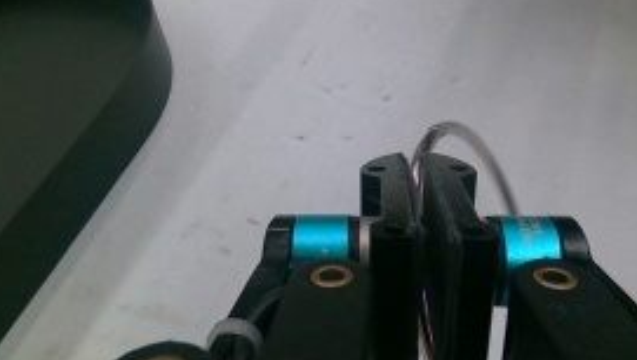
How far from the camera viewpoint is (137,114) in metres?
0.21

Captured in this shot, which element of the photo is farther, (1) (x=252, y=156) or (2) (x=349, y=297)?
(1) (x=252, y=156)

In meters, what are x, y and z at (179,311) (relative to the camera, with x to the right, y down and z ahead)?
(-0.046, 0.044, 0.174)

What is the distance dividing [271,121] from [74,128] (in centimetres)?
8.1

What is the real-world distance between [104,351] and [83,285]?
0.03 m

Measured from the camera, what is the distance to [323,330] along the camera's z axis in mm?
63

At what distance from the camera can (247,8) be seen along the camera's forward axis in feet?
0.86

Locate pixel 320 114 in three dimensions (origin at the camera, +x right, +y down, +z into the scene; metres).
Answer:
(0.002, -0.028, 0.220)

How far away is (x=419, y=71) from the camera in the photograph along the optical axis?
23.1 centimetres

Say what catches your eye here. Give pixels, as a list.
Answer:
- key ring (459, 154)

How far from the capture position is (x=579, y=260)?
0.262 ft

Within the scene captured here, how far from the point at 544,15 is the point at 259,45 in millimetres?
143

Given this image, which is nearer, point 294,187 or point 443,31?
point 294,187

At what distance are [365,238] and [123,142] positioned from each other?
0.14 meters

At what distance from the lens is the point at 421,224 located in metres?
0.10

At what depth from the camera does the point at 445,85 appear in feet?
0.74

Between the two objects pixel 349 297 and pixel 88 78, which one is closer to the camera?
pixel 349 297

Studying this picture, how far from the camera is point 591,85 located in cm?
22.2
